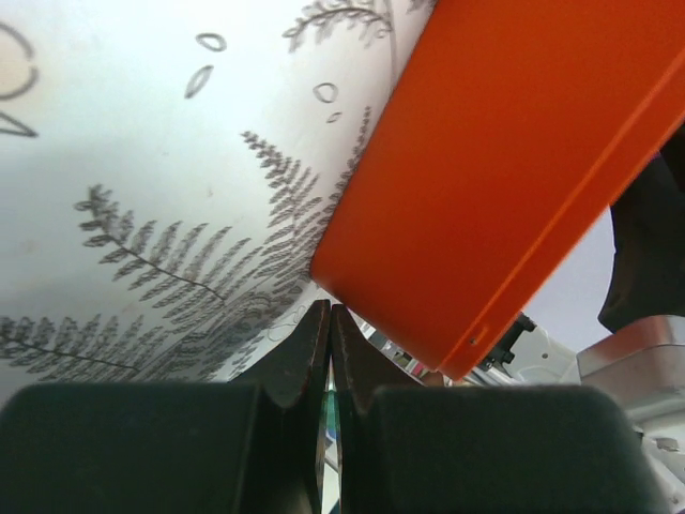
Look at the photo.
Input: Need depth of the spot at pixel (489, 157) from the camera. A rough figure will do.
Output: The spot at pixel (489, 157) is at a depth of 99 mm.
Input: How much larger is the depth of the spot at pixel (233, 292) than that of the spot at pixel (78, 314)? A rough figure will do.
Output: The additional distance from the camera to the spot at pixel (233, 292), beyond the spot at pixel (78, 314), is 41 mm.
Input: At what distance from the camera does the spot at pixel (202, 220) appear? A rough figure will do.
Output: From the lens, the spot at pixel (202, 220) is about 78 mm away.
